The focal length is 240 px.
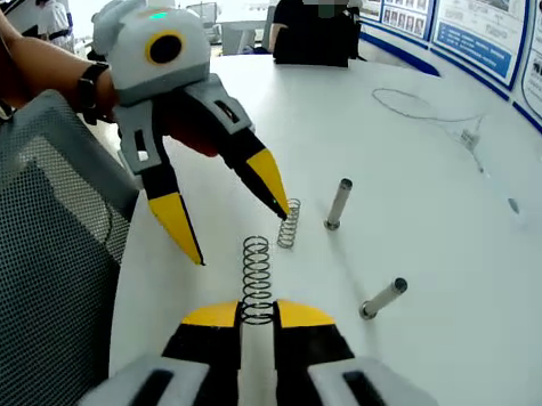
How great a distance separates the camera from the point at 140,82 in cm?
13.4

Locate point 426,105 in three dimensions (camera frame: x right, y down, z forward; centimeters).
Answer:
(40.5, -24.2, 48.9)

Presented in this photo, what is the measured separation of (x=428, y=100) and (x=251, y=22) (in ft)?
5.905

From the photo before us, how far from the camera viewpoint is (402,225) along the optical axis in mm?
240

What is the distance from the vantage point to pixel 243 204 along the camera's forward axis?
0.253 meters

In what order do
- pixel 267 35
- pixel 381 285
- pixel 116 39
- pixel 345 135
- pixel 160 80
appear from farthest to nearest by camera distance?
pixel 267 35 > pixel 345 135 > pixel 381 285 > pixel 160 80 > pixel 116 39

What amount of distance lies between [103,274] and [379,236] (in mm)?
284

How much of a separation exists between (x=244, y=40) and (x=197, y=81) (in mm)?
1955

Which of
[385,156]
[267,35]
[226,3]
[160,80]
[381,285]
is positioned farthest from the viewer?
[226,3]

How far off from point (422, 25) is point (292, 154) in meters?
3.091

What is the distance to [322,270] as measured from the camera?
20.5 centimetres

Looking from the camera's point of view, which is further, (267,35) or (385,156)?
(267,35)

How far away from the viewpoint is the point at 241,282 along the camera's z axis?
0.195 metres

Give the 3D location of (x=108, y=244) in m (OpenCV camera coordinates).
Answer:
(-0.171, 0.047, 0.212)

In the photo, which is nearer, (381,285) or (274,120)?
(381,285)

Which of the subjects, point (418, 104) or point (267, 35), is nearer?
point (418, 104)

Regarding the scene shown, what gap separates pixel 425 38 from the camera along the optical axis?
1895 mm

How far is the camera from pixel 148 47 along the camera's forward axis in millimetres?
113

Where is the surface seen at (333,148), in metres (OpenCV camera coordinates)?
(0.089, -0.076, 0.327)

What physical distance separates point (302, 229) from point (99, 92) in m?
0.245

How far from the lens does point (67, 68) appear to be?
0.533ft

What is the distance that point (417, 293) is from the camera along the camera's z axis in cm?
18.6

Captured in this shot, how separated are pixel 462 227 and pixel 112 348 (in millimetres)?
400
